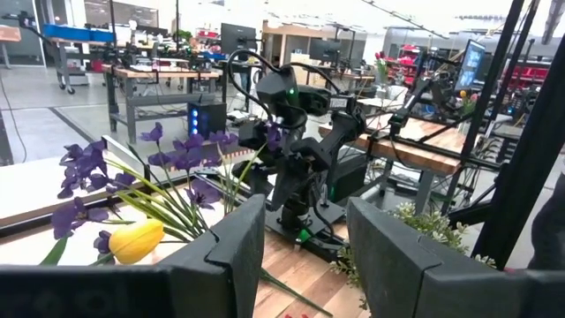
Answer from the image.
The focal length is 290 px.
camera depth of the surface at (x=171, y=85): 372cm.
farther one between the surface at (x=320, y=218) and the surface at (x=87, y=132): The surface at (x=87, y=132).
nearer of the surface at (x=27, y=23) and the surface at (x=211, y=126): The surface at (x=211, y=126).
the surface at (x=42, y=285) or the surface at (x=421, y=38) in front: The surface at (x=42, y=285).
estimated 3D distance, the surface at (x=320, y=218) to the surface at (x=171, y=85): 359cm.
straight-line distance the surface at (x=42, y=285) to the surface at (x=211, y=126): 361cm.
